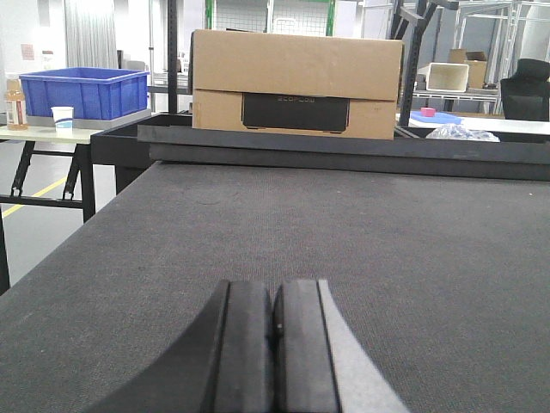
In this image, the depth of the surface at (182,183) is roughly 80 cm.
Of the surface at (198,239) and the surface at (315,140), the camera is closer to the surface at (198,239).
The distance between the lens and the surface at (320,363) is 8 cm.
